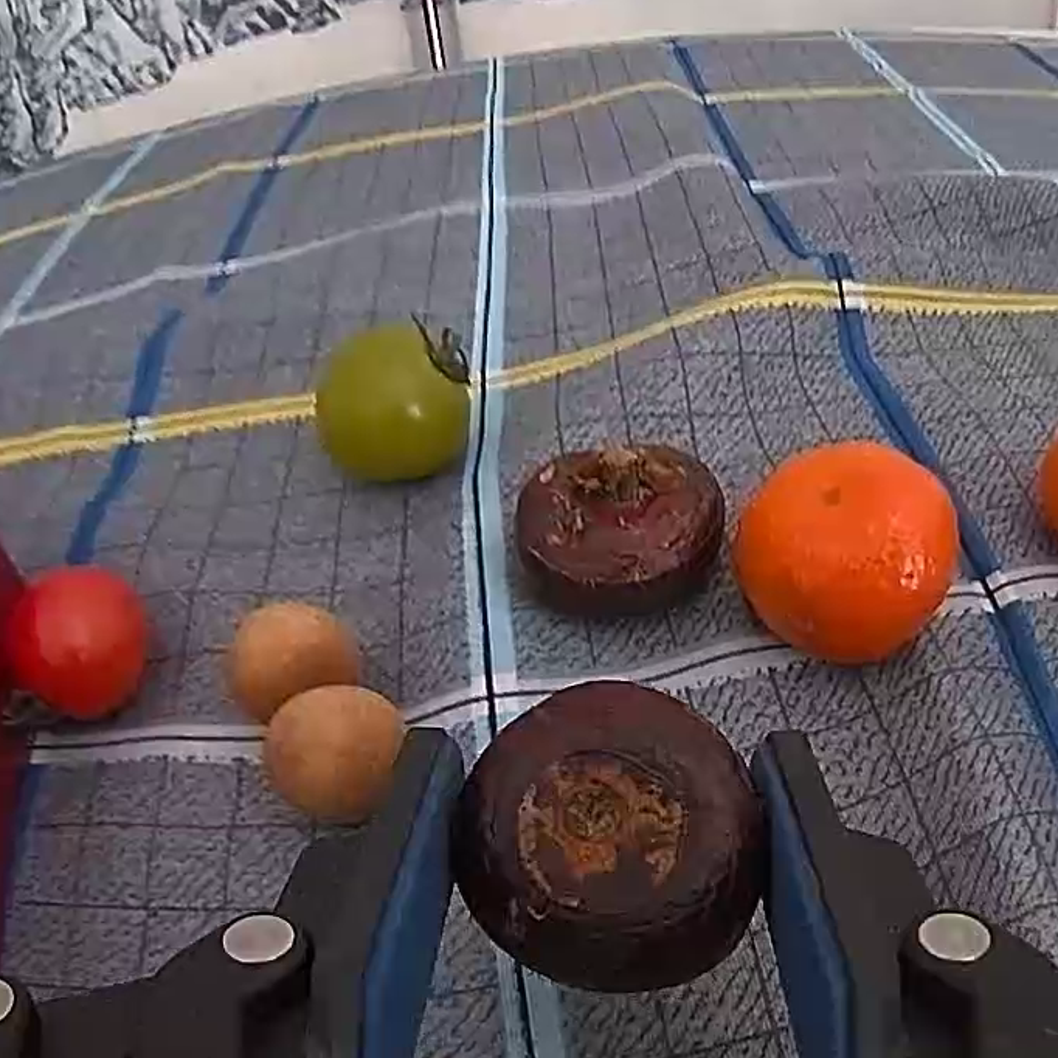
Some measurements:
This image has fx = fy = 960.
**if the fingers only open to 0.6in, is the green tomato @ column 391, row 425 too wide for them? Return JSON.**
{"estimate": true}

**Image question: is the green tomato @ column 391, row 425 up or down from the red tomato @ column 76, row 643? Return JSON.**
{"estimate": "up"}

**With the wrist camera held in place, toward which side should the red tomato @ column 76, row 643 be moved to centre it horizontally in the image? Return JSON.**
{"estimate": "right"}

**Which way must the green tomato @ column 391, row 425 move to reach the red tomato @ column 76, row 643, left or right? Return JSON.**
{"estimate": "left"}

